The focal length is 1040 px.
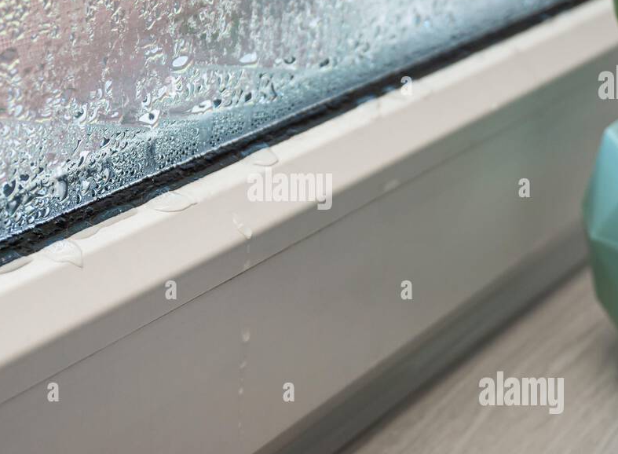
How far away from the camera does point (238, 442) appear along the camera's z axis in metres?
0.42

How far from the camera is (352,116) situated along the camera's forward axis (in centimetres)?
46

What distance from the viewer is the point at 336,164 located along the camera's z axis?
43 cm

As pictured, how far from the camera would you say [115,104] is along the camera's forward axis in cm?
38

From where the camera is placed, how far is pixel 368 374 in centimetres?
49

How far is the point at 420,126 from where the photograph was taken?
0.48 metres

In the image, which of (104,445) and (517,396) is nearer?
(104,445)

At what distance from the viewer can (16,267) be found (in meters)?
0.34

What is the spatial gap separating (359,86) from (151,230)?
0.52 ft

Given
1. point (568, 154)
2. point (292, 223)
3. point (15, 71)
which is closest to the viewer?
point (15, 71)

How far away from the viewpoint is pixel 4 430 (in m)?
0.32

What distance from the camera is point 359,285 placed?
0.46 metres

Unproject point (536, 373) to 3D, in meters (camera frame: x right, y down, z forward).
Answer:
(0.12, 0.08, 0.55)

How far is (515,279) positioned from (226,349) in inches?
9.9

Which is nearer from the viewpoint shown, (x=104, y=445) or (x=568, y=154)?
(x=104, y=445)

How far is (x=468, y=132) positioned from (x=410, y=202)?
0.16 feet

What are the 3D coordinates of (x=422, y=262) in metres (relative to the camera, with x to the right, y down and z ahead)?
(0.05, 0.02, 0.50)

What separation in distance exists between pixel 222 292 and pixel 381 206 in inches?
4.1

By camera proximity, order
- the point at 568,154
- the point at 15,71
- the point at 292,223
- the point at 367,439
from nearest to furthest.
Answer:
the point at 15,71, the point at 292,223, the point at 367,439, the point at 568,154

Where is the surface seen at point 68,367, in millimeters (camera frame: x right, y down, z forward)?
(-77, 45, 333)

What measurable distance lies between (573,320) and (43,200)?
35cm

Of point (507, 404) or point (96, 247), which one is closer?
point (96, 247)
